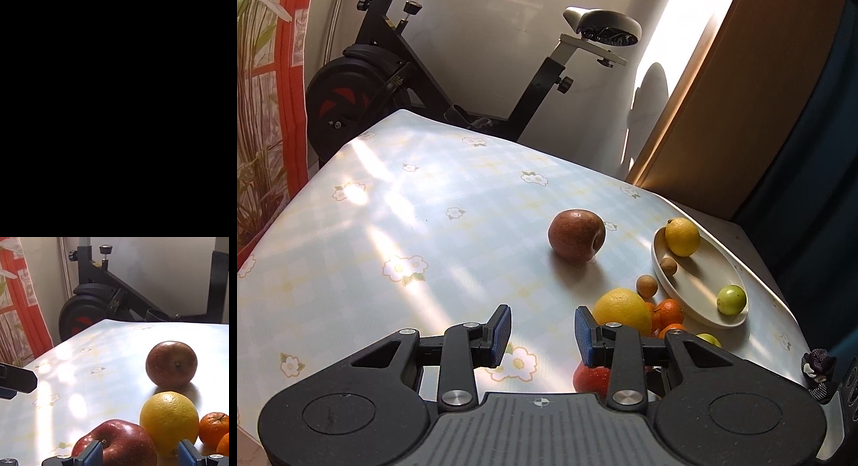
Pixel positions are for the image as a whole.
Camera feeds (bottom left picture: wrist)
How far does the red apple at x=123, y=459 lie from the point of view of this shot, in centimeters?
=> roughly 17.0 centimeters
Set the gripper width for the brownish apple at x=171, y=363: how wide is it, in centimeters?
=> roughly 6.2 centimeters
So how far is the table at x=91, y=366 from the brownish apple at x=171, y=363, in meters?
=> roughly 0.187 meters
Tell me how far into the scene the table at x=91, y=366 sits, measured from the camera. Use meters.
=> roughly 0.441 meters
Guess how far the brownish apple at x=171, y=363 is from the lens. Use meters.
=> roughly 0.301 meters
